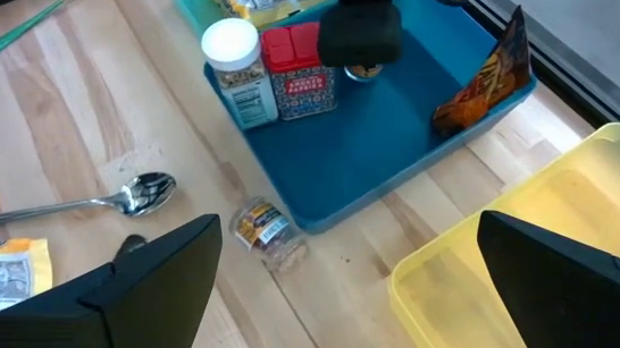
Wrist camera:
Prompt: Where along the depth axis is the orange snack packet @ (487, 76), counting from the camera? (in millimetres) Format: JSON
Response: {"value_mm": 300}

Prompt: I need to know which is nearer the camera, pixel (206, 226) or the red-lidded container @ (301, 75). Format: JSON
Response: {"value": "pixel (206, 226)"}

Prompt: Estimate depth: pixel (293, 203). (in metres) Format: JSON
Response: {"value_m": 0.346}

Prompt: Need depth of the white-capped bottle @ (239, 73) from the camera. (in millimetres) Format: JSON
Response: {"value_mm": 300}

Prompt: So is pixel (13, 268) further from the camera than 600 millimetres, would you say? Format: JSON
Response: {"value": false}

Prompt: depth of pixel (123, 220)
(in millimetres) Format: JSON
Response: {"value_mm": 342}

